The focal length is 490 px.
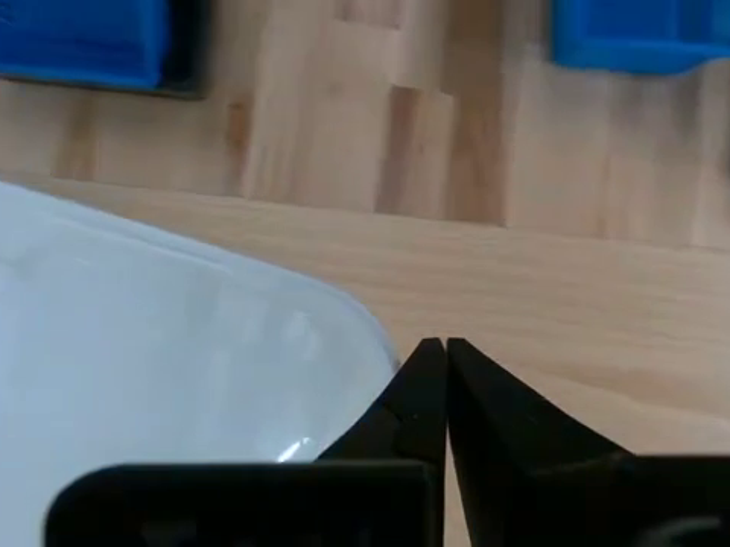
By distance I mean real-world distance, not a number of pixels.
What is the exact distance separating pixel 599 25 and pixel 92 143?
0.346 meters

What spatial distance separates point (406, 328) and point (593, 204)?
151 mm

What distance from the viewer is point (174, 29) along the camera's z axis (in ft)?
1.058

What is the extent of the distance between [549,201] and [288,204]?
17.2 cm

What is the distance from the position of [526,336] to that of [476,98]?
16.2cm

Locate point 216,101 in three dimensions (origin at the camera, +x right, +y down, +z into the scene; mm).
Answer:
(-95, -112, 327)

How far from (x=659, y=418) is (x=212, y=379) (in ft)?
0.966

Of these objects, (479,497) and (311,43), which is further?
(311,43)

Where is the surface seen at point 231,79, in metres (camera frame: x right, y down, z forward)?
(-0.086, -0.126, 0.328)

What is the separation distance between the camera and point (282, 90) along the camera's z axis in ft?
1.071

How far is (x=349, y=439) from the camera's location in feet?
0.209

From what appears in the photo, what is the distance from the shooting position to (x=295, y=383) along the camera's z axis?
317 mm

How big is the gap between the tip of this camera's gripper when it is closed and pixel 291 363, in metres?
0.223

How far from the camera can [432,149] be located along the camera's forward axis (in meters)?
0.324

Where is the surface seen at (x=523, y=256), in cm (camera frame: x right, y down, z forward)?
(10.6, -1.2, 32.1)

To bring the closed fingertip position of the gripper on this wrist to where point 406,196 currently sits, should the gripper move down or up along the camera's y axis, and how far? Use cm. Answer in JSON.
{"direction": "up", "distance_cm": 6.9}

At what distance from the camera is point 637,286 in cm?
32.0

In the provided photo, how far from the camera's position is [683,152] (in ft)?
1.061

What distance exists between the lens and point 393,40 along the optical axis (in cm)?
32.8

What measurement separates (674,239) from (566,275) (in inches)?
3.17

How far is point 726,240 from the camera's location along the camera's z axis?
1.052ft

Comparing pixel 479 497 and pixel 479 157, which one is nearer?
pixel 479 497

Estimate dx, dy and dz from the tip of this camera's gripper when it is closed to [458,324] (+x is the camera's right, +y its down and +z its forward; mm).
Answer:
(43, 15, 211)

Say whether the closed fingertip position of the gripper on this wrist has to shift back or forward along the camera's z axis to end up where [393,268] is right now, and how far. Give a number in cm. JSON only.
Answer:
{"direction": "forward", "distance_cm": 21.3}
